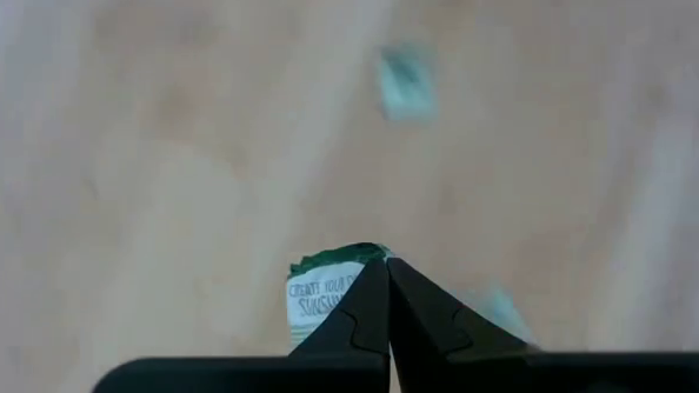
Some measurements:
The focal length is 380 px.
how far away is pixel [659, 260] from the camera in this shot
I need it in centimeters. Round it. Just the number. 26
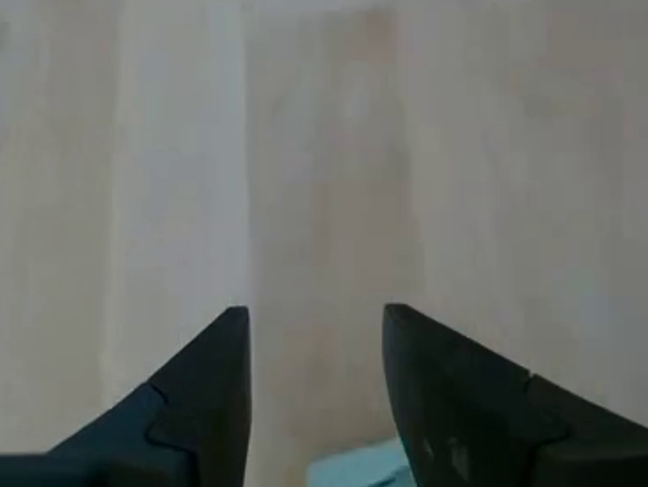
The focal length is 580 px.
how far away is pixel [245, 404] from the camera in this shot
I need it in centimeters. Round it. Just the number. 9
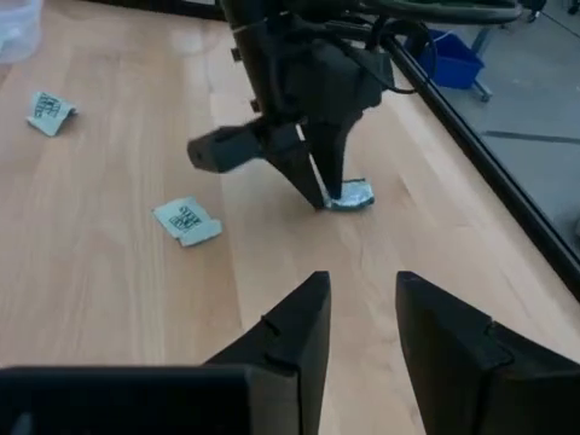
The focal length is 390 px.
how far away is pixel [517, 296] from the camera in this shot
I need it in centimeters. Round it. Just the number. 32
